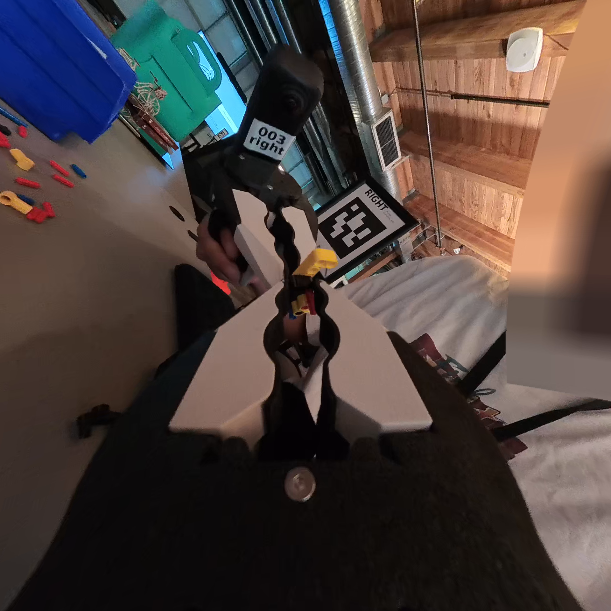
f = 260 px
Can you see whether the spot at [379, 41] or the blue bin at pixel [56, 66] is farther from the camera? the spot at [379, 41]
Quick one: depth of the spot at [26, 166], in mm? 212mm
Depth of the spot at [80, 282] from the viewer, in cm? 19cm
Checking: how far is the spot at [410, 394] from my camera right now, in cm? 7cm
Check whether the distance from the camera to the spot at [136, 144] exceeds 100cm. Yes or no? no
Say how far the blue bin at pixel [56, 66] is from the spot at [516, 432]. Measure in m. 0.55m
